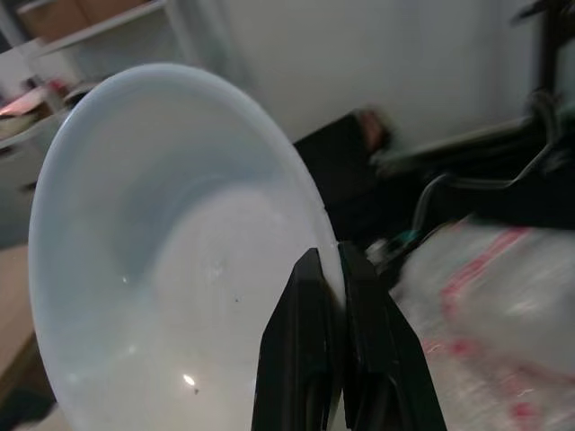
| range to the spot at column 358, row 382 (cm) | 6.5 |
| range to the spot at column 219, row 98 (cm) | 9.2 |
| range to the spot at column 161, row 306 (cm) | 15.1 |
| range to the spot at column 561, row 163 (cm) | 101.3 |
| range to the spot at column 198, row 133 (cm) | 12.2 |
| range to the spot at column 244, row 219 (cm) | 13.0 |
